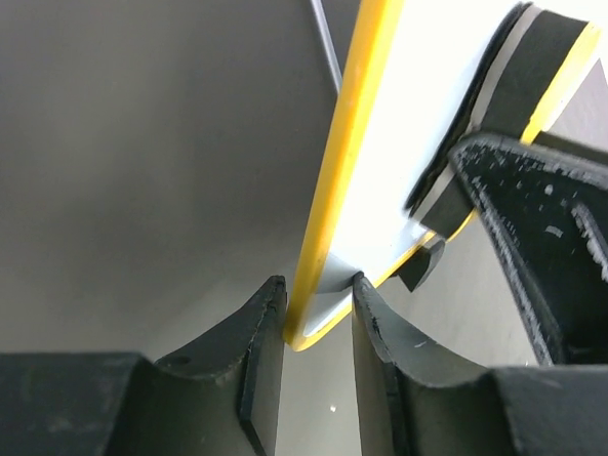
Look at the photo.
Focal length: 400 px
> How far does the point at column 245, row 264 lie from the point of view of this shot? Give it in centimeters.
~16.4 cm
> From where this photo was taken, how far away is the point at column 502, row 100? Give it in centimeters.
~10.9 cm
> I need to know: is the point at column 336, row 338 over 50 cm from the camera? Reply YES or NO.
NO
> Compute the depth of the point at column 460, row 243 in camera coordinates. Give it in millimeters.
~282 mm
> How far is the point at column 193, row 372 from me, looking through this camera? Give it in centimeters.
~6.6 cm
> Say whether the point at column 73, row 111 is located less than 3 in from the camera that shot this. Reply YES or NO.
NO
